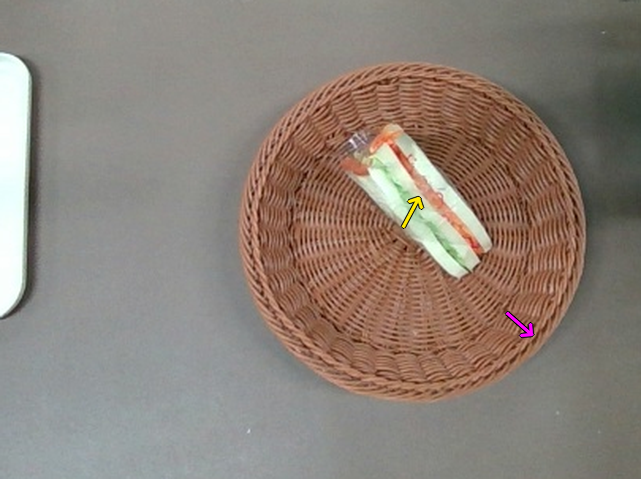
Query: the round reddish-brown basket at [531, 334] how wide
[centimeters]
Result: around 29.2 cm
